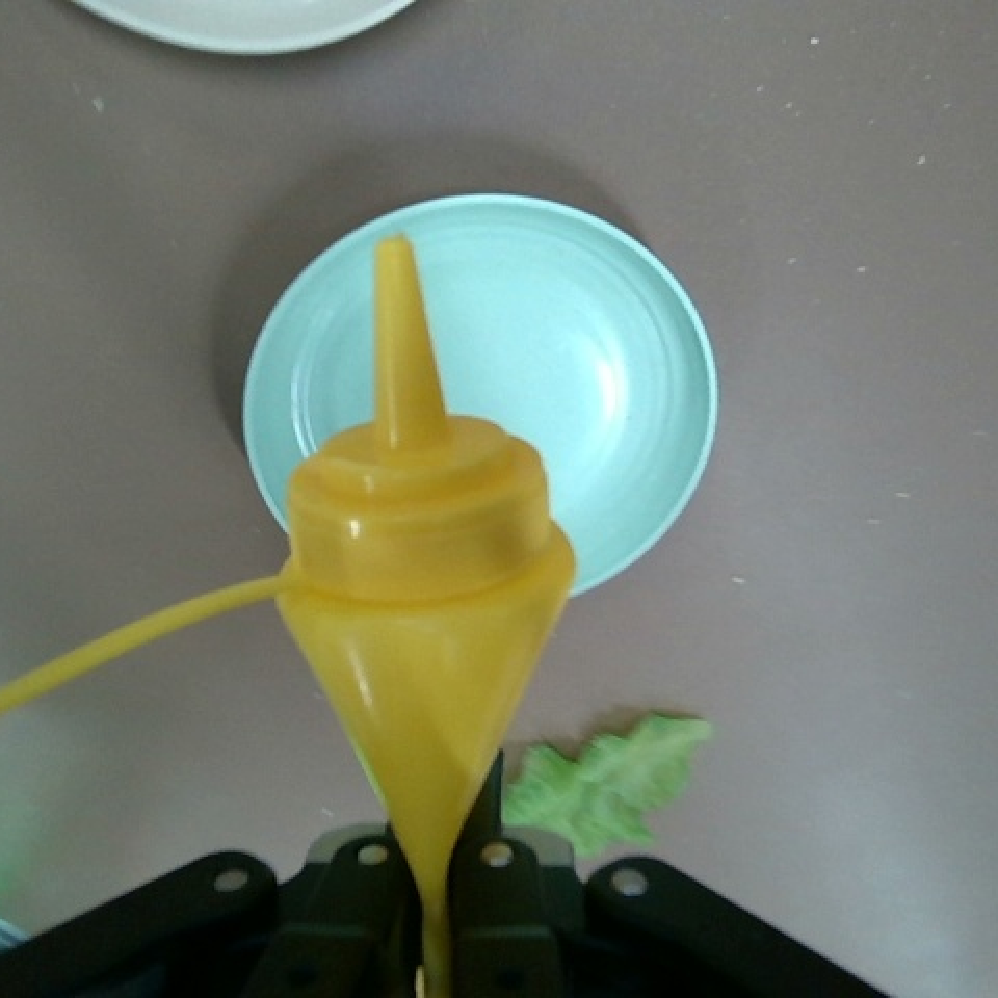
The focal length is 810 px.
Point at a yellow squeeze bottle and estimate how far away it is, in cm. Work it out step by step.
Position in the image: (427, 576)
Opposite edges: (283, 577), (540, 654)
Apparent size = sqrt((540 - 283)**2 + (654 - 577)**2) = 268 px
Real size ~ 3.6 cm
Distance from the camera = focal length * real size / apparent size = 810 * 3.6 / 268 = 10.9 cm
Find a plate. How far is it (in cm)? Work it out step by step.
Position in the image: (570, 337)
Opposite edges: (264, 327), (711, 432)
Apparent size = sqrt((711 - 264)**2 + (432 - 327)**2) = 459 px
Real size ~ 19.0 cm
Distance from the camera = focal length * real size / apparent size = 810 * 19.0 / 459 = 33.5 cm
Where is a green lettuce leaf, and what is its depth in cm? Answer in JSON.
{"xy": [593, 799], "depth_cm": 51.2}
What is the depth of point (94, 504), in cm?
36.8
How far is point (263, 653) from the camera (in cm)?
43.0
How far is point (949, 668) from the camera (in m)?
0.497
